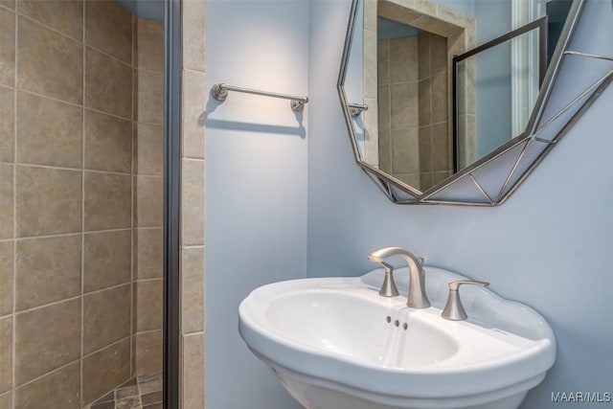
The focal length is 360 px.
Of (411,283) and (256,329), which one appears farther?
(411,283)

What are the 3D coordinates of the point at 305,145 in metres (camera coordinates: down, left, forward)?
(-0.22, 0.01, 1.36)

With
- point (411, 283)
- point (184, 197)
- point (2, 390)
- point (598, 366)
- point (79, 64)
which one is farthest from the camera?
point (79, 64)

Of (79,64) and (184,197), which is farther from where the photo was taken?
(79,64)

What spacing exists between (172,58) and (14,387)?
4.58 feet

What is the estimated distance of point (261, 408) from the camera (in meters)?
1.27

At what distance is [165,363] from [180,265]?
329 mm

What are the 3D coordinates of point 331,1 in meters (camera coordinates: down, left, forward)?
(-0.70, -0.09, 1.26)

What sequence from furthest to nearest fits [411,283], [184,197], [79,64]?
1. [79,64]
2. [184,197]
3. [411,283]

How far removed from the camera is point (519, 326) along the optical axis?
0.65 m

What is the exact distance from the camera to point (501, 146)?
71 cm

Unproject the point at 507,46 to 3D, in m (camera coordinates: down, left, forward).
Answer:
(-0.31, -0.40, 0.72)

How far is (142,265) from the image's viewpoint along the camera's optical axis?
1991mm

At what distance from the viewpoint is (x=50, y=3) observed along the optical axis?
1.53m

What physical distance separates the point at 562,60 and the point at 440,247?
435 mm

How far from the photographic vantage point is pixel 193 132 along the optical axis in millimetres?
1149

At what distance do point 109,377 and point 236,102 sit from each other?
155cm

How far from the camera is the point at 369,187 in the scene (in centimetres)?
108

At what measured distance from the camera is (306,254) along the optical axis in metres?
1.37

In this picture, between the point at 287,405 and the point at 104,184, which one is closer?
the point at 287,405

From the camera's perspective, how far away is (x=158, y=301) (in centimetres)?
203

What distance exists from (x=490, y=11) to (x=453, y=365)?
0.68m

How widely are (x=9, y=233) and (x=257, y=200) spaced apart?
3.24 ft
